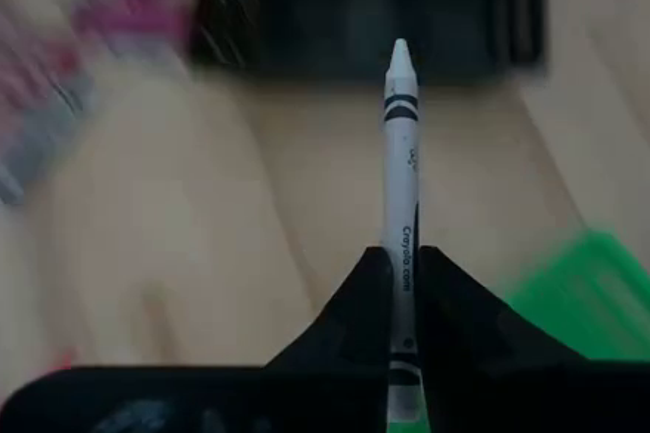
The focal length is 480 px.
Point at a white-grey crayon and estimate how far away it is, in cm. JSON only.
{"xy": [402, 107], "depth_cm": 11.7}
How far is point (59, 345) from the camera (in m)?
0.245
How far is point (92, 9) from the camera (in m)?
0.283
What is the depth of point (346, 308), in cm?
7.5
